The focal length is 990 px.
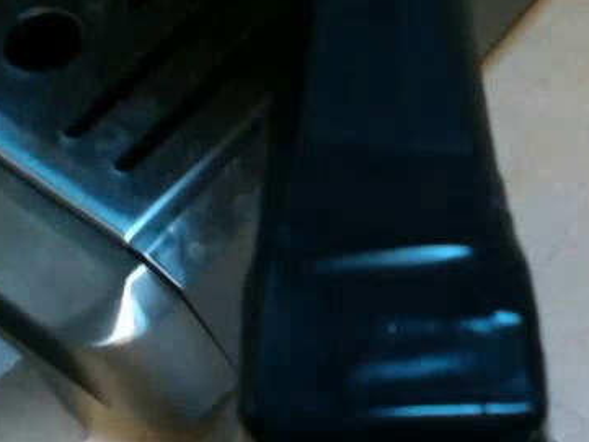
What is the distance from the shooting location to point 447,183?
0.092 m

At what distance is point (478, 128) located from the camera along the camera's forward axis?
9.7 centimetres

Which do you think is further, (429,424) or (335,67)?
(335,67)

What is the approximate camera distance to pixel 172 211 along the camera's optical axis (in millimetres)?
216

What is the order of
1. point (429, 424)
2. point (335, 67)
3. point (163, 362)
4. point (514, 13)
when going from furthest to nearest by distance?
point (514, 13) > point (163, 362) > point (335, 67) > point (429, 424)

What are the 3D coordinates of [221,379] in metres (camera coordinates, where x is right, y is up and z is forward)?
(-0.017, -0.037, 0.230)

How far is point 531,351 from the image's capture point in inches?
3.30

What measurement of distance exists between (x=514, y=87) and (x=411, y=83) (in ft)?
0.675

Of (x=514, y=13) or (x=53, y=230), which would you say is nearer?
(x=53, y=230)

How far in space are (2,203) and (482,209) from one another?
0.155 m

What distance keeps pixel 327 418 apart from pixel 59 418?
163mm

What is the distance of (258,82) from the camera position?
233 millimetres

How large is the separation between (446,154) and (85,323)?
13.1 centimetres

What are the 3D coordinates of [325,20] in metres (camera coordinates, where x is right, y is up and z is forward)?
(0.003, 0.021, 0.103)

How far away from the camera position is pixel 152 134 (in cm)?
22.6

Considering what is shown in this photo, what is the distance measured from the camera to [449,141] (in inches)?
3.74

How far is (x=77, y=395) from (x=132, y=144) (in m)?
0.065

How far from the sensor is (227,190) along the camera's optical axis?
0.720ft

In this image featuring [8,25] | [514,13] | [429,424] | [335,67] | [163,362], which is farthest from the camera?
[514,13]

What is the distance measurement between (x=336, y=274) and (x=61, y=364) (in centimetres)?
14.7

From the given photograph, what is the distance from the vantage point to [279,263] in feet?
0.289

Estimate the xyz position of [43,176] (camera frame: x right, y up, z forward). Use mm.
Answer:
(-55, 9, 222)

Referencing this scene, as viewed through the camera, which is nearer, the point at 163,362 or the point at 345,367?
the point at 345,367
